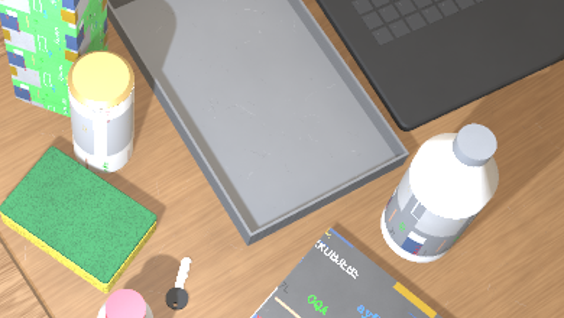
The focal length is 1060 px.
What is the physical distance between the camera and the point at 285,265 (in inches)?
36.47

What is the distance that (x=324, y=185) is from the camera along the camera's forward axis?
0.960 m

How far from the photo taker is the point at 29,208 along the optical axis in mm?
882

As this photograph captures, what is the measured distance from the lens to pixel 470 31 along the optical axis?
1040 mm

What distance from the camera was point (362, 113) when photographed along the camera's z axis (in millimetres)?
996

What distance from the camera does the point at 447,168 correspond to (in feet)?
2.688

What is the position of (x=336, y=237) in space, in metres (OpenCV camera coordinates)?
(0.046, 0.068, 0.924)

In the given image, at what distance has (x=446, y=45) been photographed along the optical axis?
1.029m

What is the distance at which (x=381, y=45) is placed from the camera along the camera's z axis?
40.13 inches

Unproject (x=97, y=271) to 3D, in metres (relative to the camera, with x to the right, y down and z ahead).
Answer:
(-0.152, 0.092, 0.868)

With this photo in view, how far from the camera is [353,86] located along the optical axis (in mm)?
993
